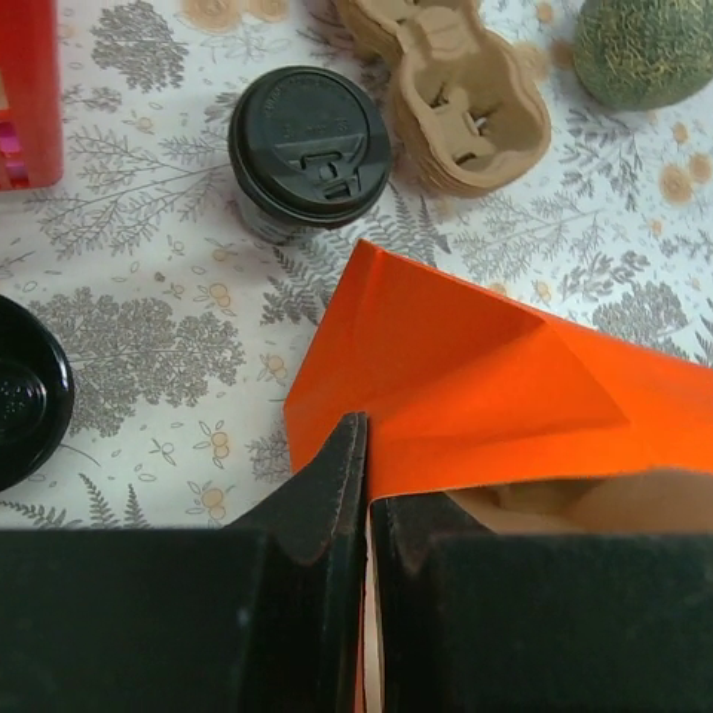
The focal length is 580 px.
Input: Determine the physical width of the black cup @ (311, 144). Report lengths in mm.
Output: Around 86 mm.
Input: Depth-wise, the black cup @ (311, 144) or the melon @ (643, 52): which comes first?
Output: The black cup.
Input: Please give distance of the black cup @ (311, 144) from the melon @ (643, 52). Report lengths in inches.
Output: Around 11.3 in.
